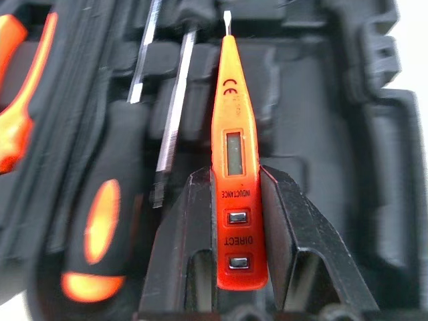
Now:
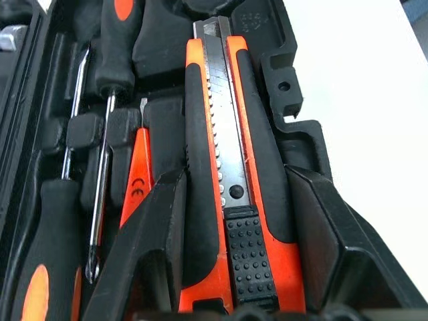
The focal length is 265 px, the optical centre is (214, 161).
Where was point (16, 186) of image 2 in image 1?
[85, 99]
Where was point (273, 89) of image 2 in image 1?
[371, 54]
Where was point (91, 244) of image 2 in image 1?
[158, 170]
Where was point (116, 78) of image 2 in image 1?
[201, 13]
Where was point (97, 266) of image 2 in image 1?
[159, 192]
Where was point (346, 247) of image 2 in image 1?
on the gripper
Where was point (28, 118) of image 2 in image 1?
[102, 34]
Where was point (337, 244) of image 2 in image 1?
on the gripper
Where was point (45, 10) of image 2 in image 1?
out of view
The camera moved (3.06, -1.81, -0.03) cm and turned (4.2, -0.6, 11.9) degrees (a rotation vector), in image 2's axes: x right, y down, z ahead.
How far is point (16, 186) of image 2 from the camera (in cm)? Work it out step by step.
In image 1: (85, 99)
Lens distortion: small
Corrected for the turn = (85, 99) rotated by (-4.2, 0.6, -11.9) degrees = (82, 146)
Parallax in x = 82 − 16 = 66 px
Pixels from centre = 82 − 214 = -132 px
Depth = (focal length × move right − pixels from centre × move ahead) ÷ parallax = (265 × 3.06 − (-132) × (-0.03)) ÷ 66 = (810.9 − 3.96) ÷ 66 = 806.94 ÷ 66 = 12.2 cm
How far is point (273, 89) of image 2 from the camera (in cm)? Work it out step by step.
In image 1: (371, 54)
Lens distortion: small
Corrected for the turn = (371, 54) rotated by (-4.2, 0.6, -11.9) degrees = (347, 46)
Parallax in x = 347 − 273 = 74 px
Pixels from centre = 347 − 214 = 133 px
Depth = (focal length × move right − pixels from centre × move ahead) ÷ parallax = (265 × 3.06 − 133 × (-0.03)) ÷ 74 = (810.9 − (-3.99)) ÷ 74 = 814.89 ÷ 74 = 11.0 cm
